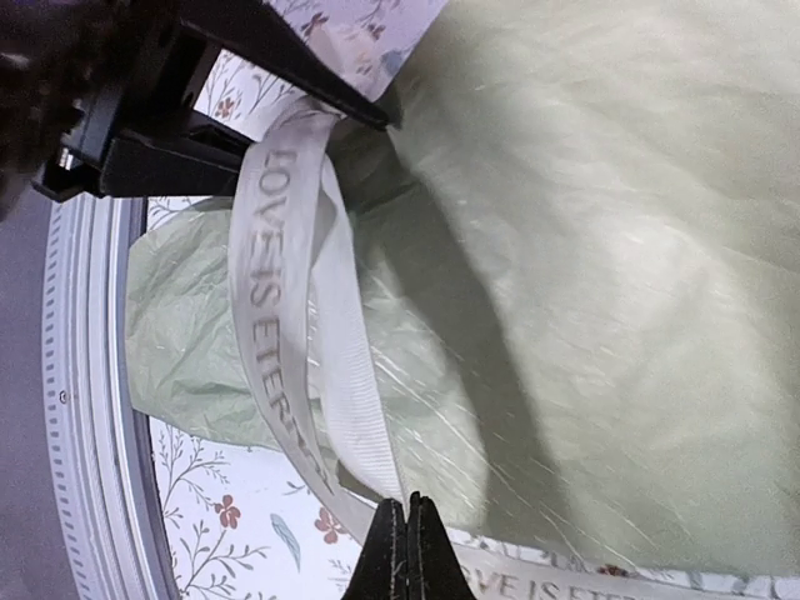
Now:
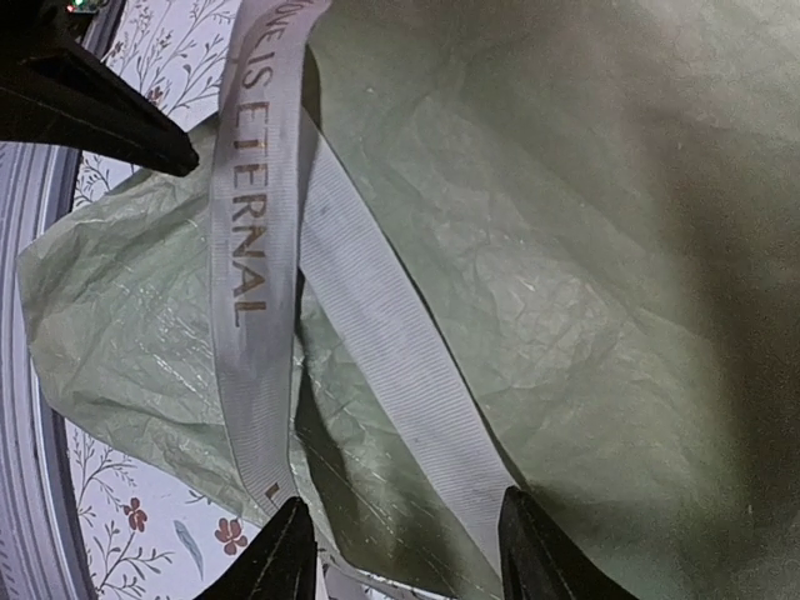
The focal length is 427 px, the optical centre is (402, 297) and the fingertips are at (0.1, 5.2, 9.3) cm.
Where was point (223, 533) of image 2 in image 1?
[323, 521]
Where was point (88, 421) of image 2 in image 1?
[182, 415]
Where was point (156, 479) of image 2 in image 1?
[252, 474]
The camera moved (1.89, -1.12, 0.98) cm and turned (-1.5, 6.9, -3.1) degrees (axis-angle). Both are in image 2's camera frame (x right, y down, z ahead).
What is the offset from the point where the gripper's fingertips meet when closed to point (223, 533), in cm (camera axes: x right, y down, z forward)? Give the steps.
Same point in image 1: (323, 521)
Lens distortion: too large to triangulate
Estimated depth ~ 16.0 cm
Right of the camera ~ -8.0 cm
Down from the camera ~ 10.6 cm
From the fingertips = (right, down, depth) - fingertips = (-8.0, 10.6, 16.0) - (0.1, 5.2, 9.3) = (-8.1, 5.4, 6.7) cm
Between the fingers? no
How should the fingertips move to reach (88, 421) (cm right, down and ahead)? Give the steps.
Same point in image 1: (182, 415)
Lens distortion: too large to triangulate
Estimated depth ~ 15.5 cm
Right of the camera ~ -14.6 cm
Down from the camera ~ 5.8 cm
From the fingertips = (right, down, depth) - fingertips = (-14.6, 5.8, 15.5) - (0.1, 5.2, 9.3) = (-14.7, 0.6, 6.2) cm
Between the fingers? no
